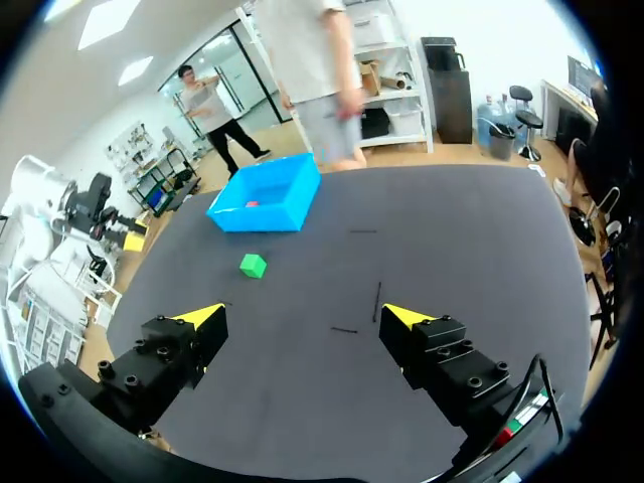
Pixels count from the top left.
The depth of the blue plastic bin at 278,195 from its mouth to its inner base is 7.1 cm.
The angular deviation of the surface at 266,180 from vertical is 6 deg.
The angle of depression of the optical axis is 47 deg.
